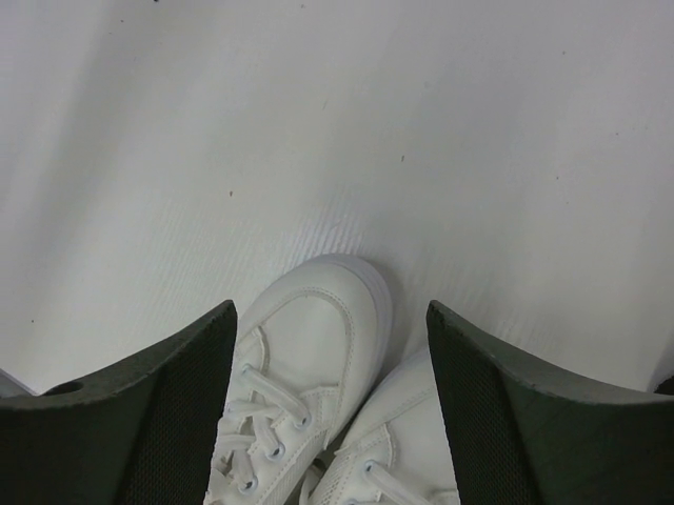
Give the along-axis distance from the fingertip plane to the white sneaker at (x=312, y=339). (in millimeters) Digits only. 23
